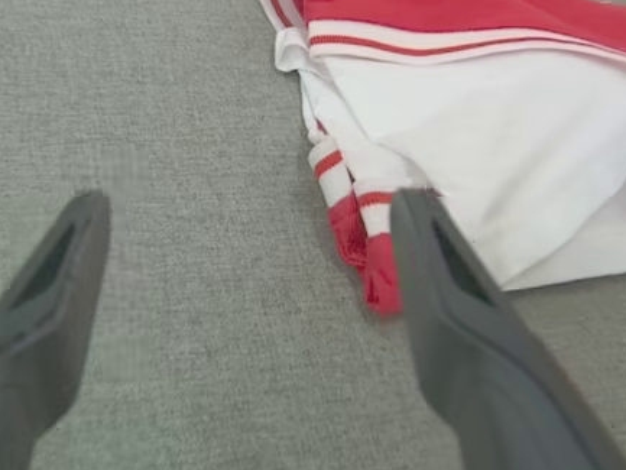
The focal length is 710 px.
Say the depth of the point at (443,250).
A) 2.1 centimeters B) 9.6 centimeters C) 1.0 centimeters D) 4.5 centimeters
B
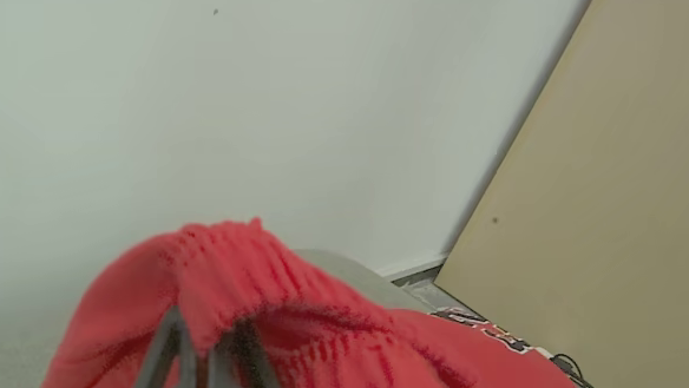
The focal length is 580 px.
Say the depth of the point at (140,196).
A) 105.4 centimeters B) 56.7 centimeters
B
